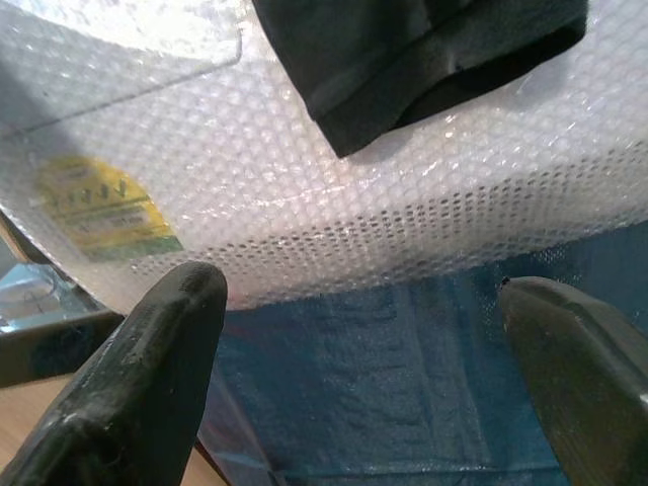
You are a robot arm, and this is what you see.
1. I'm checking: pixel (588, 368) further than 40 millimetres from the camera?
yes
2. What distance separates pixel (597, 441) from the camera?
66 millimetres
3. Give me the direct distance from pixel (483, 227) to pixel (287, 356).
184 millimetres
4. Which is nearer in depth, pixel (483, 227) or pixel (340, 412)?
pixel (483, 227)
